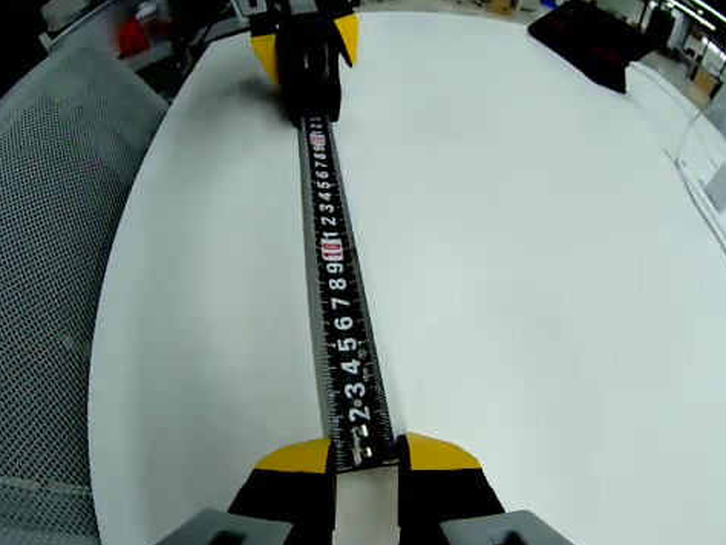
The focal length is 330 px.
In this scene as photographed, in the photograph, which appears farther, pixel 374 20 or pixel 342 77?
pixel 374 20

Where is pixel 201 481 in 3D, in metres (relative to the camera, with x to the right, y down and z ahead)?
(-0.075, 0.096, 0.113)

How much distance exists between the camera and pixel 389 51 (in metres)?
0.30

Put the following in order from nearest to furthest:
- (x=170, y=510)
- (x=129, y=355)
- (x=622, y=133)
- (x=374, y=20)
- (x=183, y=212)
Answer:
1. (x=170, y=510)
2. (x=129, y=355)
3. (x=183, y=212)
4. (x=622, y=133)
5. (x=374, y=20)

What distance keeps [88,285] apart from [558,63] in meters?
0.56

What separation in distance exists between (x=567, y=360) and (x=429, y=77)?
26.6cm

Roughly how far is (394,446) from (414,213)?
12.3cm

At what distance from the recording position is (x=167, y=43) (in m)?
0.81

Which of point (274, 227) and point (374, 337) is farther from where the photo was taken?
point (274, 227)

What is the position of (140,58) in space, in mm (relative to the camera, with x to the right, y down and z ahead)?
(-811, -780, 777)

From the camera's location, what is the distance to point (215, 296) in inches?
6.29

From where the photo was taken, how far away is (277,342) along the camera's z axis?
0.482 feet

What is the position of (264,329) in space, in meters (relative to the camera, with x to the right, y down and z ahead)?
(-0.048, 0.028, 0.150)

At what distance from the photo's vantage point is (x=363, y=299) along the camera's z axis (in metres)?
0.15

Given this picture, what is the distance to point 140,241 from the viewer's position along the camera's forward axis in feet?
0.60

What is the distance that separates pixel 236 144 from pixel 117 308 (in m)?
0.15

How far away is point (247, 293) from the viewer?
0.16 m

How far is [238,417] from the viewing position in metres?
0.13

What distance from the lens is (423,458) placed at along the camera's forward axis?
0.08m

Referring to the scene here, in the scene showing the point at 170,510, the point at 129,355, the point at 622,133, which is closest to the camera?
the point at 170,510

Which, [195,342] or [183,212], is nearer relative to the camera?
[195,342]

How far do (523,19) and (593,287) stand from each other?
145.93 inches

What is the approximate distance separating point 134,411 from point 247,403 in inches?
2.72
